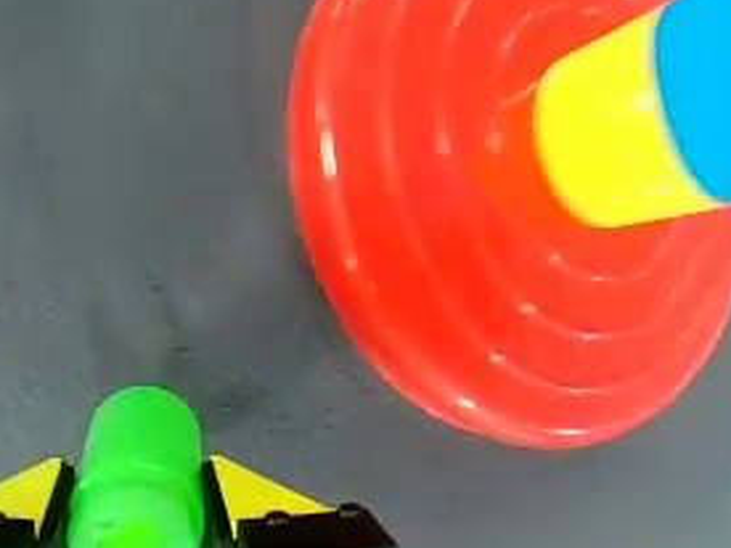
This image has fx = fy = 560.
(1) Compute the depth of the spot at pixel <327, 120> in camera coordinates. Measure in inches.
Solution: Somewhere near 5.0 in.
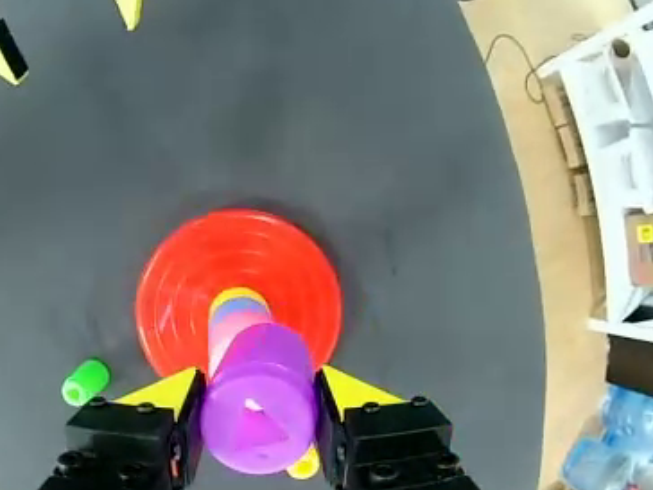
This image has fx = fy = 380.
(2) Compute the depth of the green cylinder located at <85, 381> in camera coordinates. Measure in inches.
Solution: Somewhere near 9.4 in.
